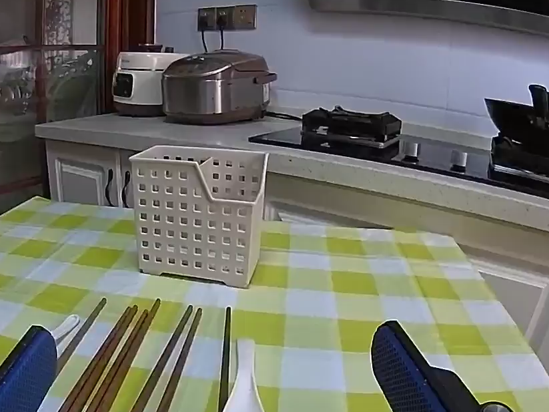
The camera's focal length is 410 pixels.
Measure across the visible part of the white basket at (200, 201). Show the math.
Physical size ≈ 16.3 cm
Opposite edges: (190, 277), (199, 148)
Apparent size = √((199 − 190)² + (277 − 148)²) = 129 px
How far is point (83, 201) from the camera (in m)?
1.23
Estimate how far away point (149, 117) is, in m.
1.34
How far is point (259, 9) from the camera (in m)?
1.31
